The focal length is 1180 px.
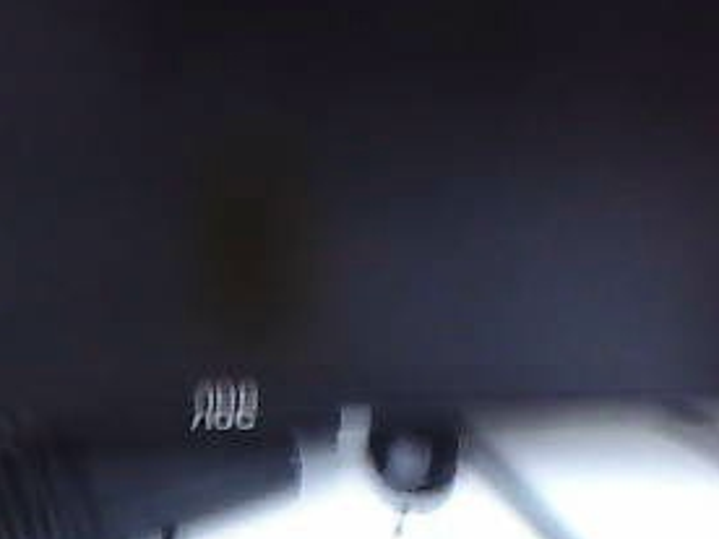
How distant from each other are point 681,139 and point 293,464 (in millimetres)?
227

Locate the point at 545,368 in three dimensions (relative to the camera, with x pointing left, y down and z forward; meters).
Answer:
(-0.065, 0.035, 0.418)

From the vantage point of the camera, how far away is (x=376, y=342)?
41.3 centimetres

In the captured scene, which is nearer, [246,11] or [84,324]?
[246,11]

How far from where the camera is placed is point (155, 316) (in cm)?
40.8

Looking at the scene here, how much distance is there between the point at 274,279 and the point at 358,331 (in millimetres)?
36

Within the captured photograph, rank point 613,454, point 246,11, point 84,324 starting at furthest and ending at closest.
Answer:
point 613,454, point 84,324, point 246,11

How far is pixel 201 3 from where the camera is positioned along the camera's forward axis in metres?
0.341

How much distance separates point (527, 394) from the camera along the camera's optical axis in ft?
1.394

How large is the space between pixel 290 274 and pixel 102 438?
0.514ft

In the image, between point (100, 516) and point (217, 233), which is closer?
point (217, 233)

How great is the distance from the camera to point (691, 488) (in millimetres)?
524

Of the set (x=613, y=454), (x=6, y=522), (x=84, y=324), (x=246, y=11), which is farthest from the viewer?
(x=613, y=454)

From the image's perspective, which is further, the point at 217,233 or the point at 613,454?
the point at 613,454

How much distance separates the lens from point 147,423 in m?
0.437

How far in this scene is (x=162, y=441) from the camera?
0.507m

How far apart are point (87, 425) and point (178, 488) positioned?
68 millimetres

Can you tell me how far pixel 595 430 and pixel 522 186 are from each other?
216 mm

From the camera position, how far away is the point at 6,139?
0.368 meters

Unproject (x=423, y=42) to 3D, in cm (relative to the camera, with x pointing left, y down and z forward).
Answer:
(-1.9, -6.7, 34.8)

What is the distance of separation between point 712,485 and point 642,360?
0.455 feet

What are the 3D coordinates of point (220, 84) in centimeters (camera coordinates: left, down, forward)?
(4.2, -5.6, 35.6)

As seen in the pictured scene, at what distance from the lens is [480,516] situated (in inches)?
20.16
